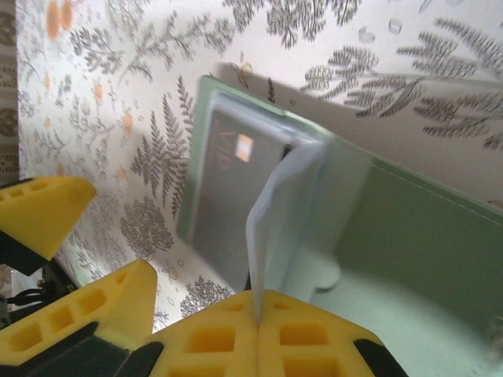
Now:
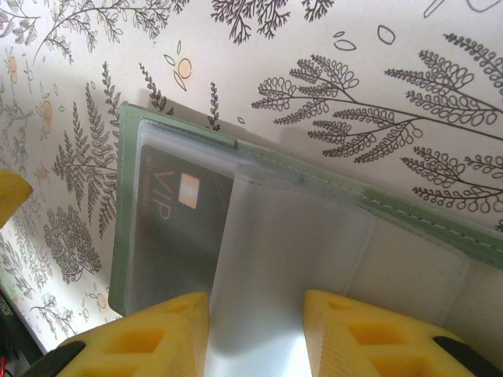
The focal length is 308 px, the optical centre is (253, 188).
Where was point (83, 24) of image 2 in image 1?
[162, 51]
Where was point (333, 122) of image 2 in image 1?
[362, 92]
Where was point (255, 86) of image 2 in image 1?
[302, 75]
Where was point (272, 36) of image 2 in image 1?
[313, 39]
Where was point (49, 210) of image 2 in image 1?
[125, 204]
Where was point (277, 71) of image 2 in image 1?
[318, 62]
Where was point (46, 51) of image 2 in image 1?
[129, 76]
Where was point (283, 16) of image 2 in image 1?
[321, 25]
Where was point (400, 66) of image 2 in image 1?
[406, 45]
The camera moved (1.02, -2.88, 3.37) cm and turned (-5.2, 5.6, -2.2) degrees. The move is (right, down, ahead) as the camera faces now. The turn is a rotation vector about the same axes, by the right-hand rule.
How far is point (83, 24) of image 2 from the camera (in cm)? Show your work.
Same point in image 1: (162, 51)
Lens distortion: small
Without the rotation = (162, 51) rotated by (5.2, -5.6, 2.2) degrees = (129, 6)
Parallax in x = 129 − 83 = 46 px
Pixels from centre = 129 − 253 = -124 px
Depth = (focal length × move right − pixels from centre × move ahead) / parallax = (308 × 1.02 − (-124) × 3.37) / 46 = (314.16 − (-417.88)) / 46 = 732.04 / 46 = 15.9 cm
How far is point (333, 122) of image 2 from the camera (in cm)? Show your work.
Same point in image 1: (362, 92)
Lens distortion: small
Without the rotation = (362, 92) rotated by (5.2, -5.6, 2.2) degrees = (336, 68)
Parallax in y = 68 − 122 = -54 px
Pixels from centre = 68 − 188 = -120 px
Depth = (focal length × move down − pixels from centre × move ahead) / parallax = (308 × (-2.88) − (-120) × 3.37) / (-54) = (-887.04 − (-404.4)) / (-54) = -482.64 / (-54) = 8.9 cm
